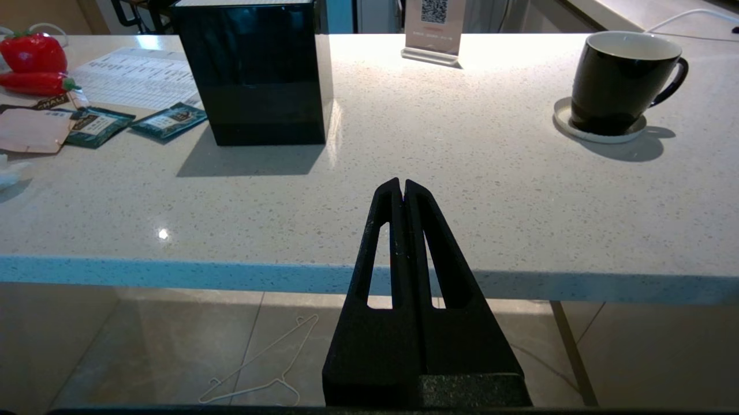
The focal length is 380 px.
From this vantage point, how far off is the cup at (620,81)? 40.1 cm.
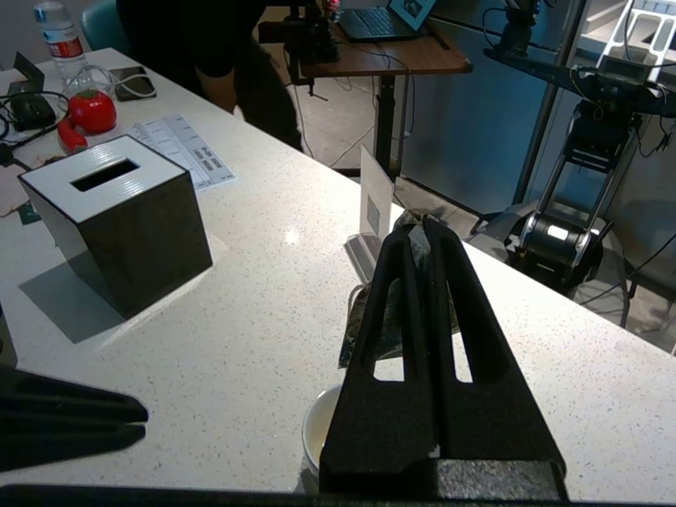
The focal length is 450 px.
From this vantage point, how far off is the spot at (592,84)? 101.2 cm.
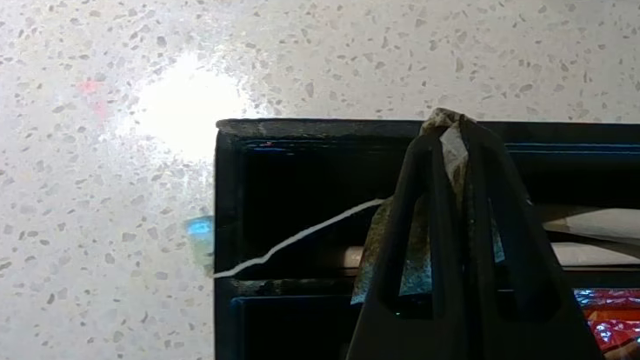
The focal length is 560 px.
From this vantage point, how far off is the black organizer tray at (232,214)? 13.0 cm.
